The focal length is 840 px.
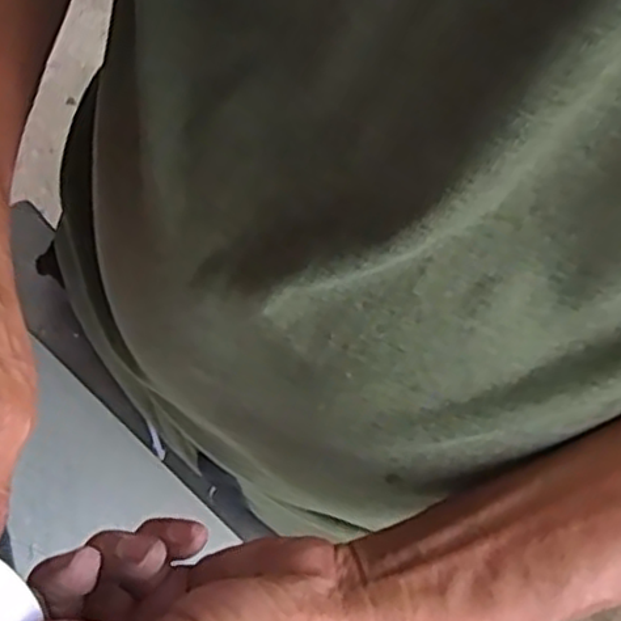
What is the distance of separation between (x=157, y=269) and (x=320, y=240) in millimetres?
73

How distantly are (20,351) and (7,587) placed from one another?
0.08 metres

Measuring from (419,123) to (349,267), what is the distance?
4.6cm

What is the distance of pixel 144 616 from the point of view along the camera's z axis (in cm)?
29.1

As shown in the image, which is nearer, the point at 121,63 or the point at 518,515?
the point at 518,515

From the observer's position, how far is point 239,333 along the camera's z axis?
298mm

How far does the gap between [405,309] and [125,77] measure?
0.462ft

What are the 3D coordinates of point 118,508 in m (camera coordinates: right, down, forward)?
(-0.114, 0.117, 0.479)

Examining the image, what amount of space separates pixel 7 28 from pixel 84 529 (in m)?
0.27

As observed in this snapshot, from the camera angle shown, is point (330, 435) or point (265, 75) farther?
point (330, 435)

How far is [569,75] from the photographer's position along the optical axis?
19.5 centimetres

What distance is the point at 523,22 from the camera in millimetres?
197

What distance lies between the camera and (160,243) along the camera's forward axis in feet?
0.99

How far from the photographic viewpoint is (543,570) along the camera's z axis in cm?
27.8

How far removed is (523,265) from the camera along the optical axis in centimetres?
26.3

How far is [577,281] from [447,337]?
4.0 centimetres

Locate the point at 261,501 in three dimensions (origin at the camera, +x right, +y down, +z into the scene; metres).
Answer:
(-0.026, 0.100, 0.433)

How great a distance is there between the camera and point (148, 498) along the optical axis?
1.586 ft

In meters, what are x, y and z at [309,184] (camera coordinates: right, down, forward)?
(-0.001, -0.037, 0.264)

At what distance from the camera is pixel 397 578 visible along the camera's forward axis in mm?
276
